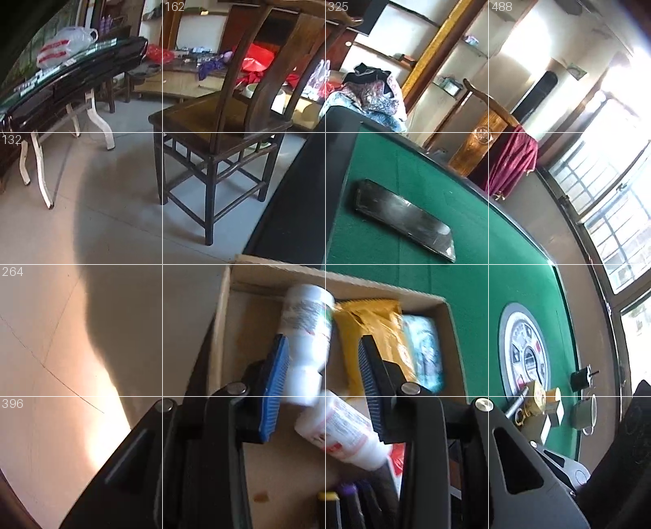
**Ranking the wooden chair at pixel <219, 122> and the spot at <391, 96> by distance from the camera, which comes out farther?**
the spot at <391, 96>

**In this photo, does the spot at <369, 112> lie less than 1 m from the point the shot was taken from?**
no

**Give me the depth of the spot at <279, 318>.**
0.178 m

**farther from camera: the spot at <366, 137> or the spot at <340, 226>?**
the spot at <366, 137>

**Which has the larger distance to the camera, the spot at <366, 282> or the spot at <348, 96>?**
the spot at <348, 96>

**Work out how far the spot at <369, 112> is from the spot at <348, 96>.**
0.189 m

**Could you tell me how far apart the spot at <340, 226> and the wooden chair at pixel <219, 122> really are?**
0.543 m

